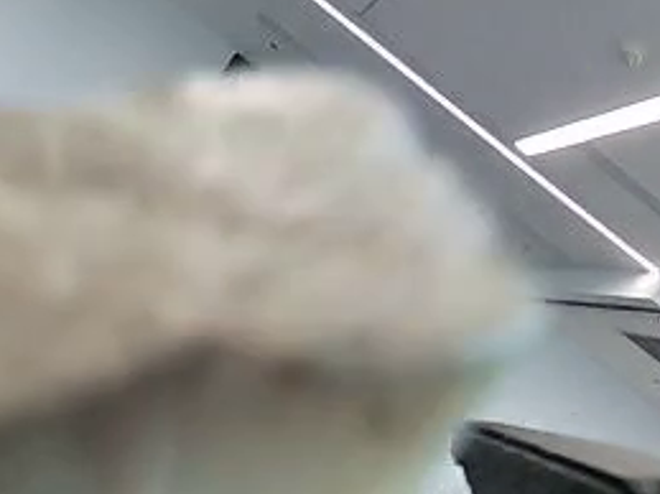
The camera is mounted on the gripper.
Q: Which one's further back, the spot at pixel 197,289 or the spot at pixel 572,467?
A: The spot at pixel 572,467
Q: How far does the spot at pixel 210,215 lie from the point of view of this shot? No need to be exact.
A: 44 millimeters
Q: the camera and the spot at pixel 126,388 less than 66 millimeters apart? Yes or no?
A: Yes
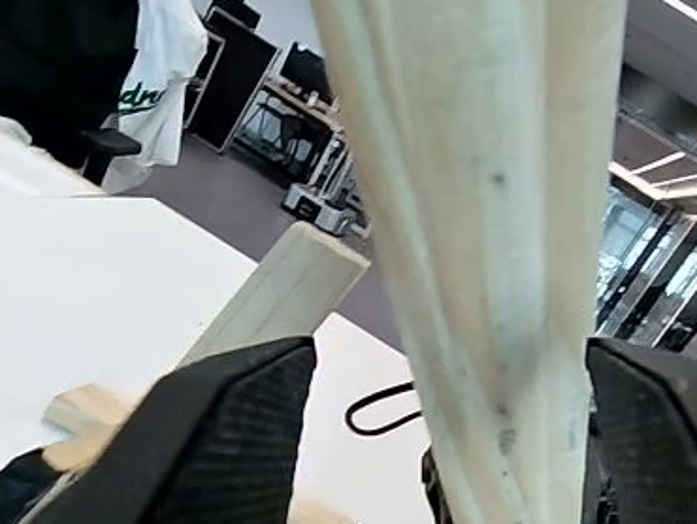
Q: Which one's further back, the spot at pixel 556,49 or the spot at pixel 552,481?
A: The spot at pixel 552,481
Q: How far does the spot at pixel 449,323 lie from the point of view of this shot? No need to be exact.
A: 108 millimeters
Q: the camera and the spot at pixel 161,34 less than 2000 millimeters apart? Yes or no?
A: Yes
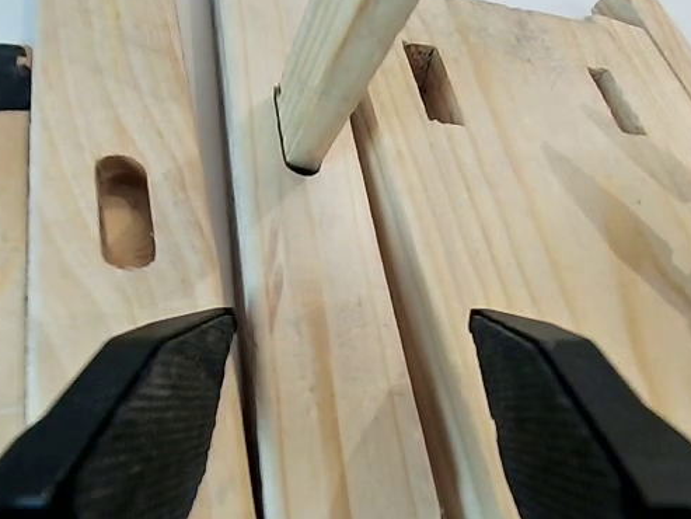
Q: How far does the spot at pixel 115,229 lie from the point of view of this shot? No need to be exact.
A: 102 millimeters
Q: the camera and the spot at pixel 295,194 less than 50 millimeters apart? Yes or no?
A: No
